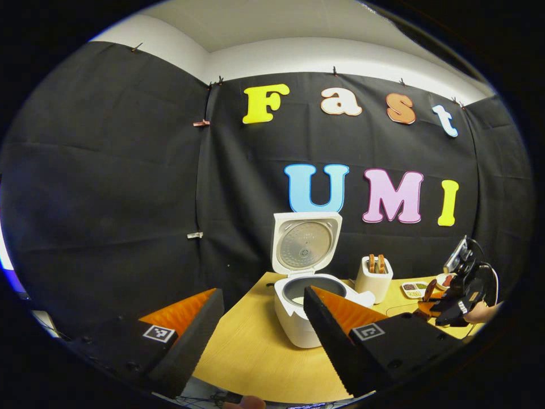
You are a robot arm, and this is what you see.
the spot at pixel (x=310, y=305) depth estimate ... 12.4 cm
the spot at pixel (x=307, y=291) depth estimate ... 13.9 cm
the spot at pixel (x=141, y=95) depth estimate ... 53.3 cm
